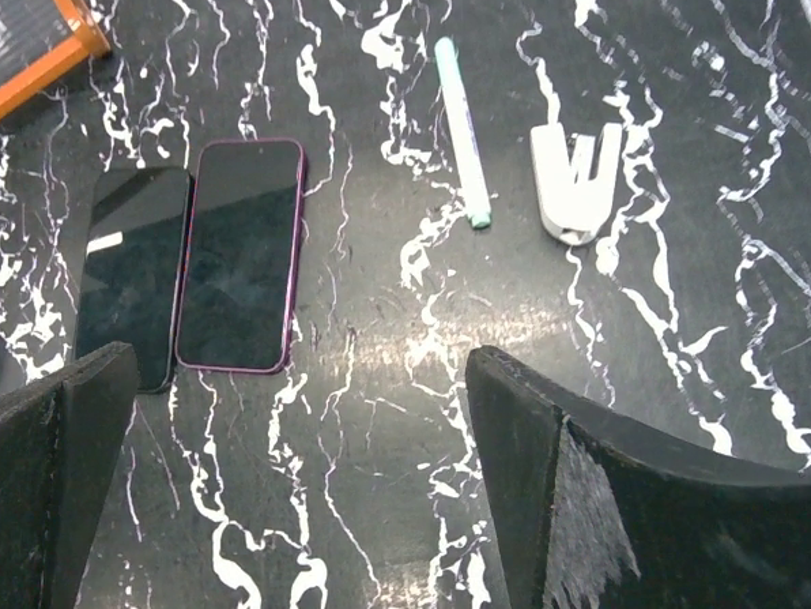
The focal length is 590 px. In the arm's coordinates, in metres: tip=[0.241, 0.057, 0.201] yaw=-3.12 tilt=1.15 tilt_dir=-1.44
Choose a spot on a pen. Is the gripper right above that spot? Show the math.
Pen: at (463, 131)
Spot straight below the gripper: (397, 404)
Offset right in the image ≈ 0.047 m
Offset up in the image ≈ 0.157 m
Image right, in the arm's axes = (cos(yaw), sin(yaw)) = (cos(-3.12), sin(-3.12)) = (-1.000, -0.022)
Image up, in the arm's axes = (-sin(yaw), cos(yaw)) = (0.022, -1.000)
Move = offset right * image right + offset up * image up = 0.047 * (-1.000, -0.022) + 0.157 * (0.022, -1.000) = (-0.044, -0.158) m
Target = tip + move = (0.241, 0.057) + (-0.044, -0.158) = (0.197, -0.101) m
Distance to move = sqrt((-0.044)^2 + (-0.158)^2) = 0.164 m
Lined up (within 0.02 m)? 0.164 >= 0.02, so no
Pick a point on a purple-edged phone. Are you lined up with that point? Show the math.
Purple-edged phone: at (237, 256)
Spot straight below the gripper: (397, 404)
Offset right in the image ≈ -0.093 m
Offset up in the image ≈ 0.091 m
Image right, in the arm's axes = (cos(yaw), sin(yaw)) = (cos(-3.12), sin(-3.12)) = (-1.000, -0.022)
Image up, in the arm's axes = (-sin(yaw), cos(yaw)) = (0.022, -1.000)
Move = offset right * image right + offset up * image up = -0.093 * (-1.000, -0.022) + 0.091 * (0.022, -1.000) = (0.095, -0.089) m
Target = tip + move = (0.241, 0.057) + (0.095, -0.089) = (0.336, -0.032) m
Distance to move = sqrt(0.095^2 + (-0.089)^2) = 0.130 m
Lined up (within 0.02 m)? 0.130 >= 0.02, so no
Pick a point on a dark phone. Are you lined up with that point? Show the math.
Dark phone: at (131, 275)
Spot straight below the gripper: (397, 404)
Offset right in the image ≈ -0.165 m
Offset up in the image ≈ 0.085 m
Image right, in the arm's axes = (cos(yaw), sin(yaw)) = (cos(-3.12), sin(-3.12)) = (-1.000, -0.022)
Image up, in the arm's axes = (-sin(yaw), cos(yaw)) = (0.022, -1.000)
Move = offset right * image right + offset up * image up = -0.165 * (-1.000, -0.022) + 0.085 * (0.022, -1.000) = (0.167, -0.081) m
Target = tip + move = (0.241, 0.057) + (0.167, -0.081) = (0.408, -0.024) m
Distance to move = sqrt(0.167^2 + (-0.081)^2) = 0.186 m
Lined up (within 0.02 m)? 0.186 >= 0.02, so no
